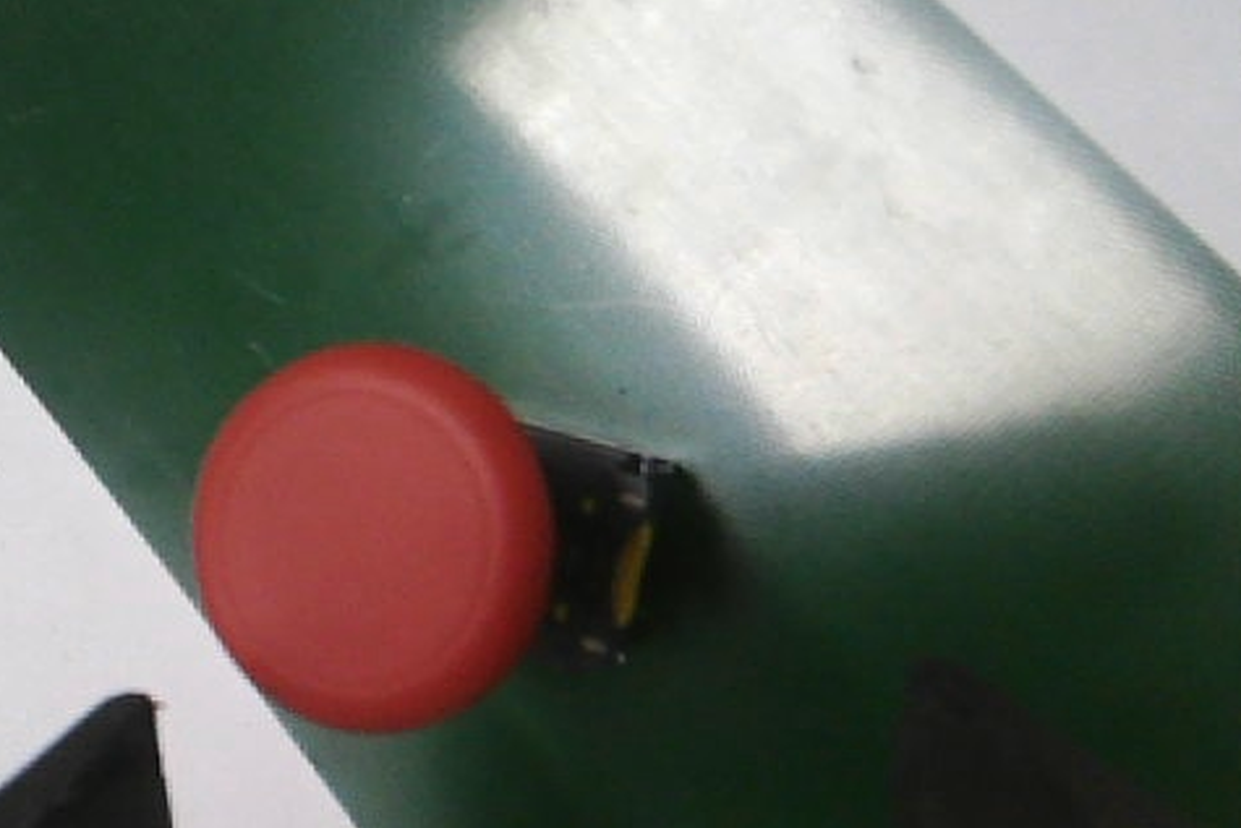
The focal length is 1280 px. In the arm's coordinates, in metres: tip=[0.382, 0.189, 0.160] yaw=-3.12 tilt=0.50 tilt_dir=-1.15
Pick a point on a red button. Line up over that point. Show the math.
Red button: pixel (374, 502)
Going straight down, the gripper lands at: (657, 689)
Offset right in the image: about -0.015 m
Offset up in the image: about 0.025 m
Image right, in the arm's axes = (cos(yaw), sin(yaw)) = (cos(-3.12), sin(-3.12)) = (-1.000, -0.022)
Image up, in the arm's axes = (-sin(yaw), cos(yaw)) = (0.022, -1.000)
Move = offset right * image right + offset up * image up = -0.015 * (-1.000, -0.022) + 0.025 * (0.022, -1.000) = (0.016, -0.025) m
New position = tip + move = (0.382, 0.189) + (0.016, -0.025) = (0.398, 0.164) m
Length of the move = sqrt(0.016^2 + (-0.025)^2) = 0.030 m
Already lined up (within 0.02 m)? 0.030 >= 0.02, so no
